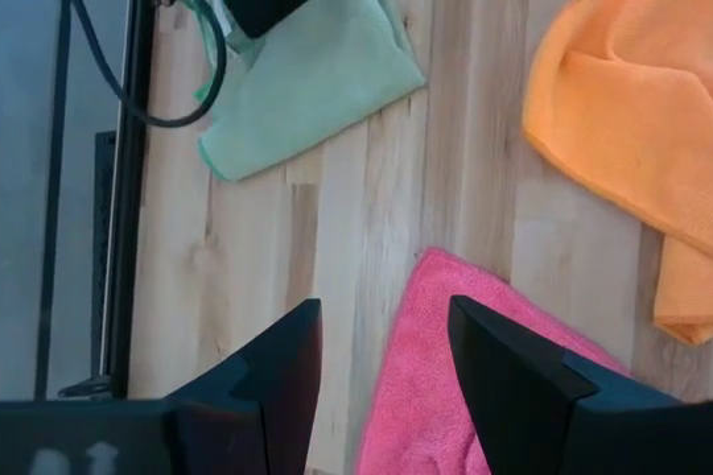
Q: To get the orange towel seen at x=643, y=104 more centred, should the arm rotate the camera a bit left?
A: no
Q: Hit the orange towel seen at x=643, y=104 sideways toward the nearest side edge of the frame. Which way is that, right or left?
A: right
